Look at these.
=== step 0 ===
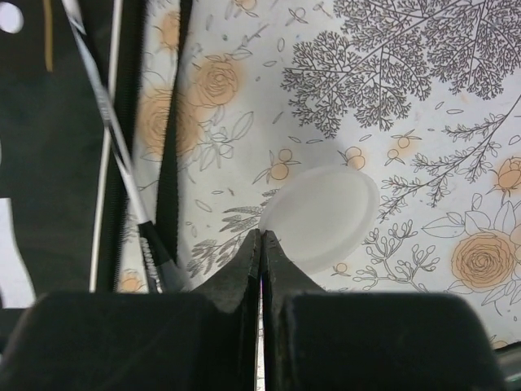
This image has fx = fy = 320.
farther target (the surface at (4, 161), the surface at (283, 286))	surface at (4, 161)
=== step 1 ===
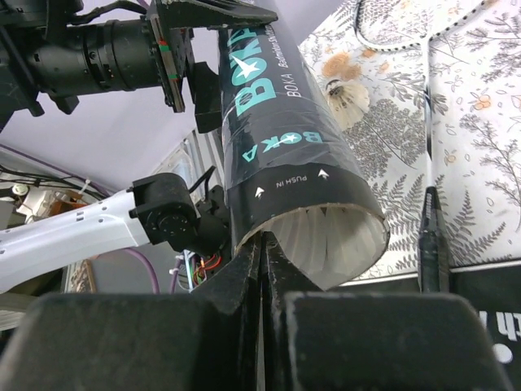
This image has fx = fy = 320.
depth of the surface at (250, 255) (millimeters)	107
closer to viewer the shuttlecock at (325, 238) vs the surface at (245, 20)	shuttlecock at (325, 238)
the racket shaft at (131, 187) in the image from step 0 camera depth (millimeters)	194
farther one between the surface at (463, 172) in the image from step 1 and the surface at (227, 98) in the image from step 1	surface at (463, 172) in the image from step 1
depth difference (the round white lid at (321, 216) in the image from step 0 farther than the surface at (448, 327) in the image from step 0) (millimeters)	170
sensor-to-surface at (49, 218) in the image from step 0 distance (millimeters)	211
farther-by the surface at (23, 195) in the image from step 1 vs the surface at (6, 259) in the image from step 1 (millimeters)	775
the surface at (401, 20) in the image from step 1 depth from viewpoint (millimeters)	442
